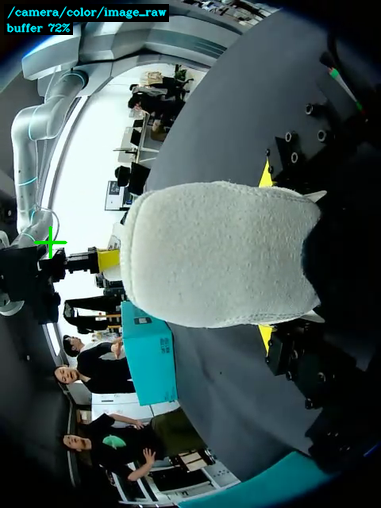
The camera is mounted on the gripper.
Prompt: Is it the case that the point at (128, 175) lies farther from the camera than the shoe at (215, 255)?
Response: Yes

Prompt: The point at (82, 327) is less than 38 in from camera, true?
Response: No

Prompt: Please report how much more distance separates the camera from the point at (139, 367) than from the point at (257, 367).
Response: Approximately 9.3 in

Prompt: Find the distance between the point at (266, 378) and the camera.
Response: Approximately 5.0 in

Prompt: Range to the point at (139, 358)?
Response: Approximately 15.1 in

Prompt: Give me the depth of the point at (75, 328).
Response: Approximately 101.5 in

